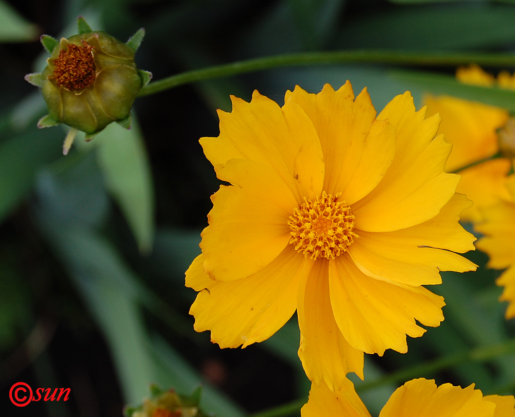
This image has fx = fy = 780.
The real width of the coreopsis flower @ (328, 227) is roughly 5.1 centimeters.
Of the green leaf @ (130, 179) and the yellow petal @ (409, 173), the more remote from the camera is the green leaf.
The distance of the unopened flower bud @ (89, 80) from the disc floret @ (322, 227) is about 5.0 centimeters.
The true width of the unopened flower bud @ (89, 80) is 2.2 centimeters.
